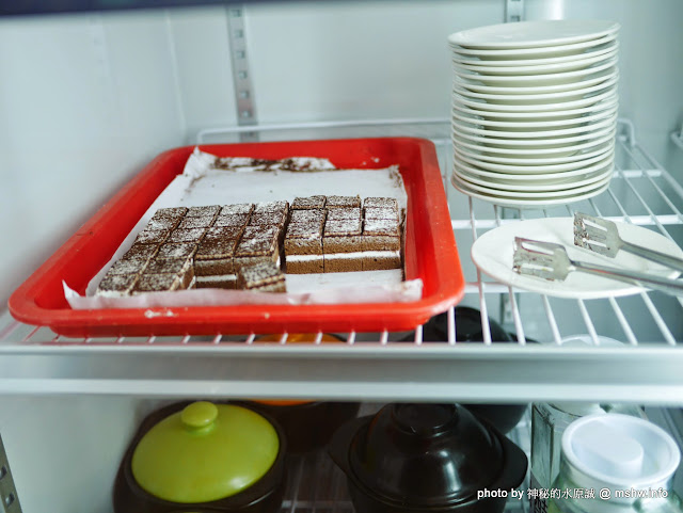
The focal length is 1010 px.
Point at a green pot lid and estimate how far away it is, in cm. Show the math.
Position in the image: (205, 453)
Endpoints: (132, 470), (278, 436)
Apparent size = sqrt((278 - 132)^2 + (470 - 436)^2) = 150 px
Actual size ≈ 13.4 cm
Depth = focal length * actual size / apparent size = 1010 * 13.4 / 150 = 90.2 cm
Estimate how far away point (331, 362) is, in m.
0.70
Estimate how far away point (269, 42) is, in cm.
111.1
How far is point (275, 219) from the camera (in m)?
0.91
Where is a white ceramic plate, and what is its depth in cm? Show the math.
Position in the image: (576, 282)
Endpoints: (472, 254), (681, 256)
Apparent size = sqrt((681 - 472)^2 + (256 - 254)^2) = 209 px
Actual size ≈ 16.1 cm
Depth = focal length * actual size / apparent size = 1010 * 16.1 / 209 = 77.8 cm
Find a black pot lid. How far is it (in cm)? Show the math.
Position in the image: (425, 454)
Endpoints: (349, 453), (503, 457)
Apparent size = sqrt((503 - 349)^2 + (457 - 453)^2) = 154 px
Actual size ≈ 13.1 cm
Depth = focal length * actual size / apparent size = 1010 * 13.1 / 154 = 85.9 cm
